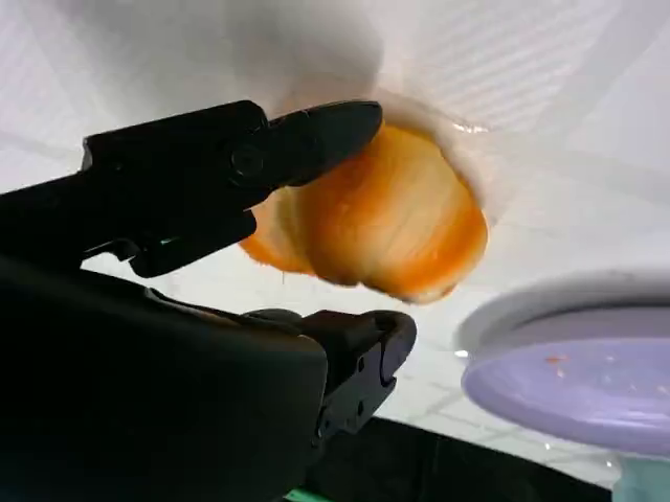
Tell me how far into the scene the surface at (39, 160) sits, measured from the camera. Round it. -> Approx. 0.21 metres
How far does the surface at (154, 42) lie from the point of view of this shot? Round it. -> Approx. 0.14 metres
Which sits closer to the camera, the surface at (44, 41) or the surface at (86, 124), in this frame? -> The surface at (44, 41)
